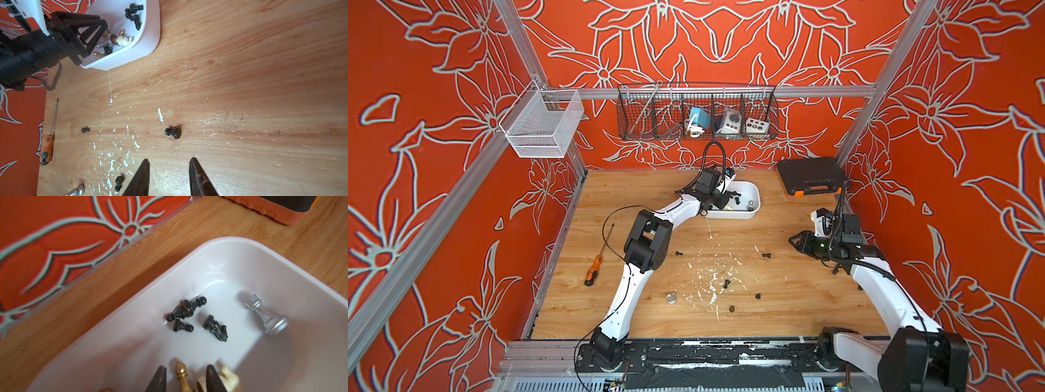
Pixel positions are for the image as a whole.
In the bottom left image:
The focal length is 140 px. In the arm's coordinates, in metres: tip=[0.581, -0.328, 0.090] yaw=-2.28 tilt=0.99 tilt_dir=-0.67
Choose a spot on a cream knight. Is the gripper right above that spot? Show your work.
Cream knight: pixel (230, 380)
Spot straight below the gripper: (187, 373)
Offset right in the picture ≈ 0.042 m
Offset up in the picture ≈ -0.006 m
Picture right, in the arm's axes = (cos(yaw), sin(yaw)) = (cos(-2.28), sin(-2.28)) = (-0.651, -0.759)
Picture up, in the arm's axes = (-sin(yaw), cos(yaw)) = (0.759, -0.651)
Move = offset right · picture right + offset up · picture up = 0.042 · (-0.651, -0.759) + (-0.006) · (0.759, -0.651) = (-0.032, -0.028) m
New position = tip + move = (0.581, -0.328) + (-0.032, -0.028) = (0.549, -0.356) m
Distance to move = √((-0.032)² + (-0.028)²) = 0.043 m
Lined up (within 0.02 m)? 0.043 ≥ 0.02, so no
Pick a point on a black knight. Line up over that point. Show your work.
Black knight: pixel (215, 327)
Spot straight below the gripper: (187, 373)
Offset right in the picture ≈ 0.033 m
Offset up in the picture ≈ 0.044 m
Picture right, in the arm's axes = (cos(yaw), sin(yaw)) = (cos(-2.28), sin(-2.28)) = (-0.651, -0.759)
Picture up, in the arm's axes = (-sin(yaw), cos(yaw)) = (0.759, -0.651)
Move = offset right · picture right + offset up · picture up = 0.033 · (-0.651, -0.759) + 0.044 · (0.759, -0.651) = (0.012, -0.054) m
New position = tip + move = (0.581, -0.328) + (0.012, -0.054) = (0.593, -0.382) m
Distance to move = √(0.012² + (-0.054)²) = 0.055 m
Already lined up (within 0.02 m)? 0.055 ≥ 0.02, so no
